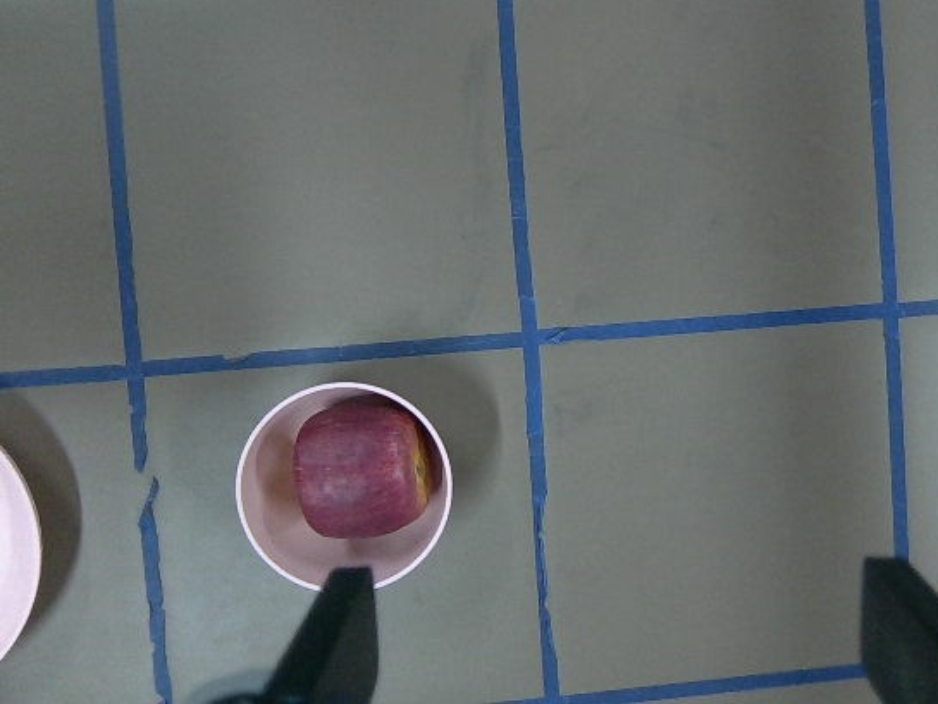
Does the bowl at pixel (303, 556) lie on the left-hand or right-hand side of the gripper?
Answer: Left
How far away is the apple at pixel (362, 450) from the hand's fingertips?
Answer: 0.299m
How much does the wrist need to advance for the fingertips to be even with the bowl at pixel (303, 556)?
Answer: 0.297m
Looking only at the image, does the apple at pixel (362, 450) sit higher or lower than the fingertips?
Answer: Higher
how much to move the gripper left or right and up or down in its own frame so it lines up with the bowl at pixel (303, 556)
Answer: Left by 0.162m and down by 0.129m
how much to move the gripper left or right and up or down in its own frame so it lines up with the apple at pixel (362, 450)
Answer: Left by 0.119m and down by 0.056m
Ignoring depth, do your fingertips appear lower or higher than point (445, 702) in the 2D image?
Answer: Higher
